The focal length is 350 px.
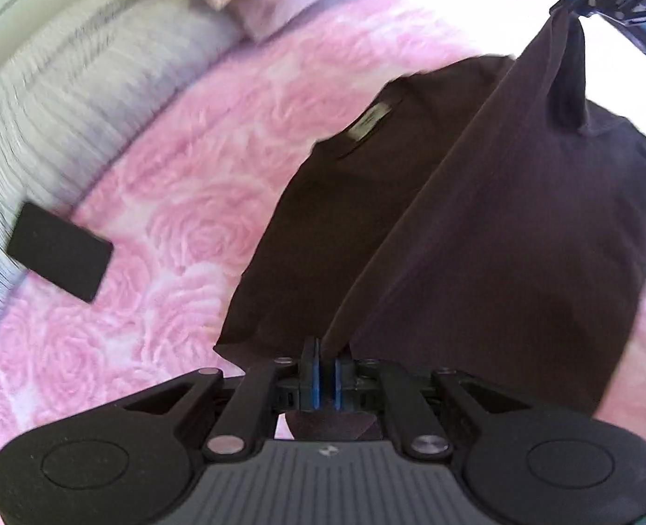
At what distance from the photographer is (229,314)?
0.908 ft

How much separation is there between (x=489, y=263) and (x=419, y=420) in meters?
0.218

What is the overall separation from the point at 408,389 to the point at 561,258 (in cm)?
23.1

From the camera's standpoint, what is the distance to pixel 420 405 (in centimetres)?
7.7

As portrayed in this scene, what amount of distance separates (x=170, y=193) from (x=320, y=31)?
32.3 centimetres

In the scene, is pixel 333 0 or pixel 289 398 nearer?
pixel 289 398

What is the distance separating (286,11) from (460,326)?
1.616 ft

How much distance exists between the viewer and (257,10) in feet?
1.295

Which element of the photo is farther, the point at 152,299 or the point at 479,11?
the point at 479,11

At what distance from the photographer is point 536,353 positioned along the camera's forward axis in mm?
223

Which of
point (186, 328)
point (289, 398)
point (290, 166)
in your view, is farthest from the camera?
point (290, 166)

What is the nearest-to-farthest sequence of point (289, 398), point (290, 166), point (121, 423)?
1. point (121, 423)
2. point (289, 398)
3. point (290, 166)

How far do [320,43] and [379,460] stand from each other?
49.6 centimetres

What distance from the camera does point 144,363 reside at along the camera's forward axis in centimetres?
27.0

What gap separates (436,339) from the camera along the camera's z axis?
0.779ft

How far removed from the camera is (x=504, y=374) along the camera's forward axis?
0.719ft

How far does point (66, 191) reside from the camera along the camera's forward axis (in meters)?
0.338

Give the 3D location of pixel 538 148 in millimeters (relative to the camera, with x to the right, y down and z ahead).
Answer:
(199, -107, 262)

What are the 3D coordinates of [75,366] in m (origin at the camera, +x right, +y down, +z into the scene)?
(-0.258, 0.108, 0.277)

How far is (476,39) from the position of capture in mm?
395

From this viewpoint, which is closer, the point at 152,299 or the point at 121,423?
the point at 121,423

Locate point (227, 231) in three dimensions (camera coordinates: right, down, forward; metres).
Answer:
(-0.089, -0.029, 0.312)

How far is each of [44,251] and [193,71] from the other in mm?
309
